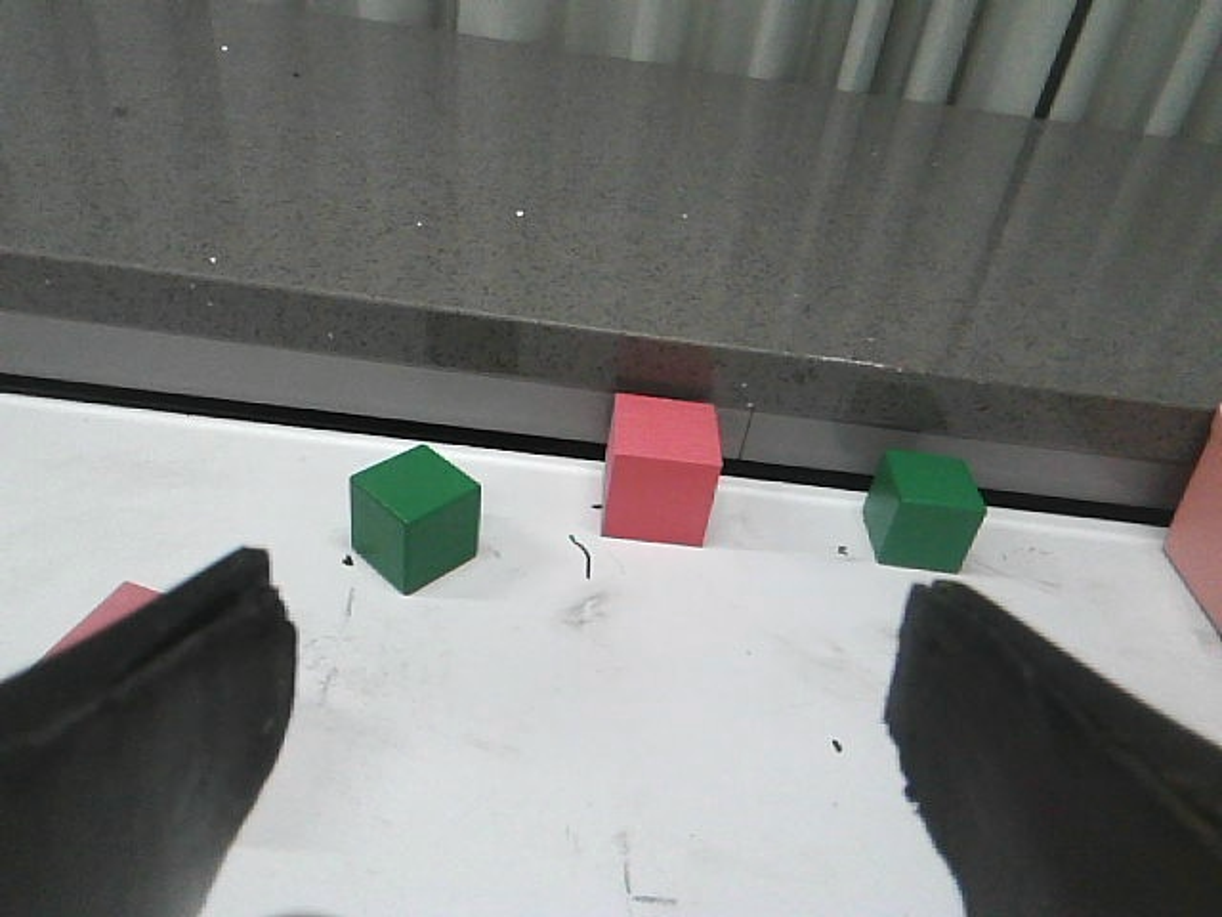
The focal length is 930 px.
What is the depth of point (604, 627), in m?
0.478
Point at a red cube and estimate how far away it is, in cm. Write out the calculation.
Location: (663, 444)
Edge pixels: (654, 541), (670, 399)
Span in pixels = sqrt((670 - 654)**2 + (541 - 399)**2) = 143 px
True span ~ 8.3 cm
Distance from the camera = focal length * true span / span in pixels = 930 * 8.3 / 143 = 54.0 cm
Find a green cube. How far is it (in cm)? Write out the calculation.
Location: (413, 501)
Edge pixels: (354, 547), (479, 485)
Span in pixels = sqrt((479 - 354)**2 + (547 - 485)**2) = 140 px
True span ~ 7.5 cm
Distance from the camera = focal length * true span / span in pixels = 930 * 7.5 / 140 = 49.8 cm
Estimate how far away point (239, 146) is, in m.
0.690
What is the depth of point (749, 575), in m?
0.523
